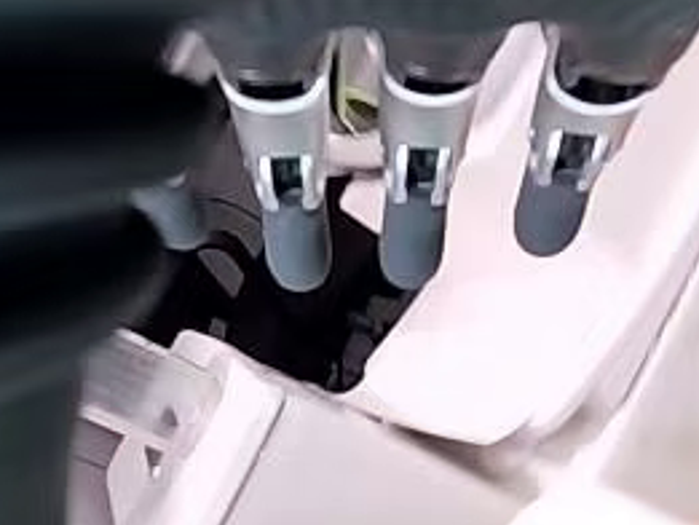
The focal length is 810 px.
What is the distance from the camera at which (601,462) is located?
0.49 meters

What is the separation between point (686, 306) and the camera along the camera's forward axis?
50.3 centimetres

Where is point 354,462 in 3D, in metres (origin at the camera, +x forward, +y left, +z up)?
(0.516, -0.004, -0.130)

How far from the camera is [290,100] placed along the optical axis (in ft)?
0.47

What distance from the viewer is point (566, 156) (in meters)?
0.16

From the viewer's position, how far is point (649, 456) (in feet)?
1.66

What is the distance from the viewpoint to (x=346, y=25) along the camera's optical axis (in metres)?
0.08

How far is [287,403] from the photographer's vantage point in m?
0.50

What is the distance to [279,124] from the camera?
145 millimetres

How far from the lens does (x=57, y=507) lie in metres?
0.07

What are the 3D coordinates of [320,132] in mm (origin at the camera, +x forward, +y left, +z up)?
(162, 6, 24)
